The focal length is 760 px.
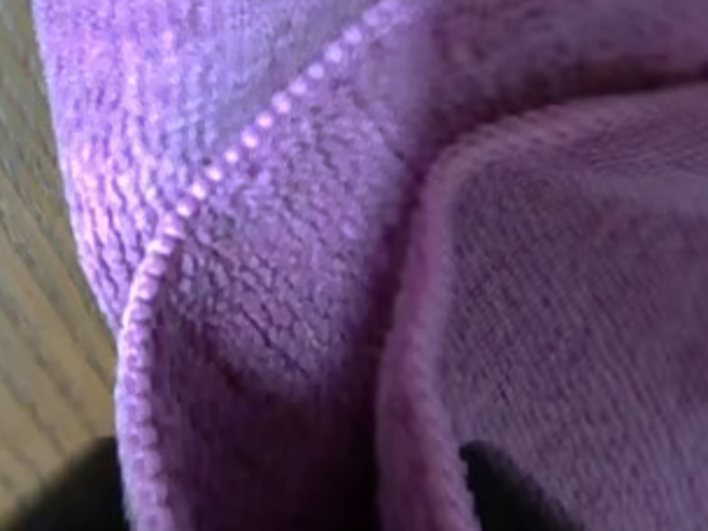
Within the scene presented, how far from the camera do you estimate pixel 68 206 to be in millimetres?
96

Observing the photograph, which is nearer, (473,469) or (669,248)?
(473,469)

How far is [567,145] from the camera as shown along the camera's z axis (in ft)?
0.350

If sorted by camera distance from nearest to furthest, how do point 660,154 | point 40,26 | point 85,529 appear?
point 85,529 < point 40,26 < point 660,154

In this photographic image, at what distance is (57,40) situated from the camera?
0.090 meters

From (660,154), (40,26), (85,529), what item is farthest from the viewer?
(660,154)

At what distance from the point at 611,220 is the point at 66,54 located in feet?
0.257

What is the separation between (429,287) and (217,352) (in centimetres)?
3.0

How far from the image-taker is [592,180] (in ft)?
0.359

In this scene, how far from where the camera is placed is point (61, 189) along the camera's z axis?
9.6 cm

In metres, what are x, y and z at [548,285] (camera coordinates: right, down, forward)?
(0.027, 0.003, 0.111)

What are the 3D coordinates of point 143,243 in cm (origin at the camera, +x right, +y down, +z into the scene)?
(-2.7, -0.3, 9.6)

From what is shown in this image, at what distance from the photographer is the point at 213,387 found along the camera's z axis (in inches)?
3.69

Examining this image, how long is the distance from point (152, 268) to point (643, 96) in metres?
0.072

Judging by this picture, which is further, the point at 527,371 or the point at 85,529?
the point at 527,371

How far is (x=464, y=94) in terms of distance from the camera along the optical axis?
10.2 centimetres

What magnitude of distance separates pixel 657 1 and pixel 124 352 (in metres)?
0.086

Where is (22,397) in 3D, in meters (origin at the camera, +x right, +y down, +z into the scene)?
(-0.045, 0.018, 0.100)

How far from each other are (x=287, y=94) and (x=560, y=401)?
60mm

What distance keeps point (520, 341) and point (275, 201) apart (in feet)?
0.137

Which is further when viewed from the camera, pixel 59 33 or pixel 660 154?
pixel 660 154

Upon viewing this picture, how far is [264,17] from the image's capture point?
9.3 cm

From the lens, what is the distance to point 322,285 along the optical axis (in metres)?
0.099
